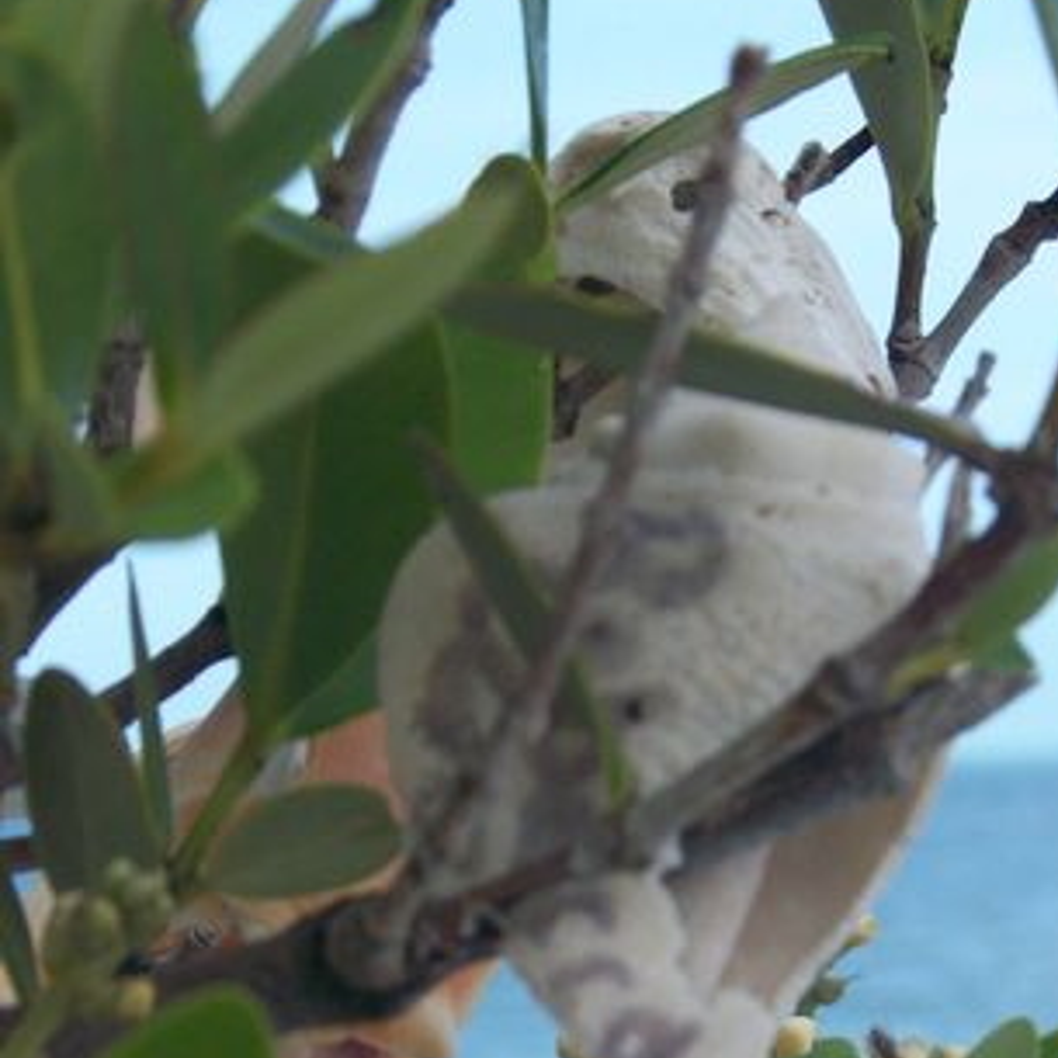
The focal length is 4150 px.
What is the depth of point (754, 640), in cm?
56.3
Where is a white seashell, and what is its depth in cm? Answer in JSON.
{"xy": [674, 660], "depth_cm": 56.4}
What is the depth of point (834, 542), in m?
0.574
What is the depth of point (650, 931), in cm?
55.1
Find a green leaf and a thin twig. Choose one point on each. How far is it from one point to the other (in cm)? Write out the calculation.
Green leaf: pixel (702, 362), depth ≈ 55.2 cm
Thin twig: pixel (615, 473), depth ≈ 51.8 cm
Offset in the image plane ≈ 2.0 cm
Depth offset = 55.2 - 51.8 = 3.4 cm
Total distance = sqrt(offset in the image plane^2 + depth offset^2) = sqrt(2.0^2 + 3.4^2) = 3.9 cm
